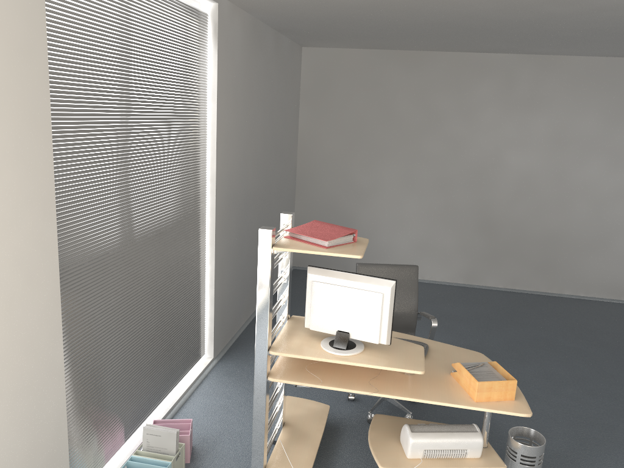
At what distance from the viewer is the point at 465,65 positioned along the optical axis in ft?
22.0

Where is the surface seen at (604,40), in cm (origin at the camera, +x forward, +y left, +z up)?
(521, -282, 187)

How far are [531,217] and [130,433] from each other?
18.0ft

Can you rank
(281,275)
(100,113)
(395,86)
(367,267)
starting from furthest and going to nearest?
(395,86) > (367,267) > (281,275) > (100,113)

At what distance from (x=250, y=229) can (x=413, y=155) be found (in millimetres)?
2695

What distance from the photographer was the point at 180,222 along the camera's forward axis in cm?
391

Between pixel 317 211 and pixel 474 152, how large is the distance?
2.20 meters

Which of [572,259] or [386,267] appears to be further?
[572,259]

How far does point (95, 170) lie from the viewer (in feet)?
9.19

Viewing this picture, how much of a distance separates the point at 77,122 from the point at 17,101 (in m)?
0.49

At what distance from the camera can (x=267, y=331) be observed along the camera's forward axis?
292 cm

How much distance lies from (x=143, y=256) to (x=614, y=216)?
588 cm

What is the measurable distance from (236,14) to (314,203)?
332cm

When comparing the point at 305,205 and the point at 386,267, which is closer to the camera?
the point at 386,267

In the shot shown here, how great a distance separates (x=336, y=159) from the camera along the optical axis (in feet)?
23.8

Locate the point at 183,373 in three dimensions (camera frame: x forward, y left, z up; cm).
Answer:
(424, 101, -109)

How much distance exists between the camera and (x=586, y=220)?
6.81m

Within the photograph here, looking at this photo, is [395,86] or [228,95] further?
[395,86]

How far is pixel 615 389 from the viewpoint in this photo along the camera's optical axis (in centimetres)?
462

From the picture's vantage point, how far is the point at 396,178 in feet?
23.4

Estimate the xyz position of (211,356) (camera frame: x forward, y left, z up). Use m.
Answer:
(4.69, 0.87, -1.06)

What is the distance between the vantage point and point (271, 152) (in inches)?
235

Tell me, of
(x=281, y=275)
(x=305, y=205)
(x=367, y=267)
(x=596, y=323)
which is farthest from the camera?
(x=305, y=205)
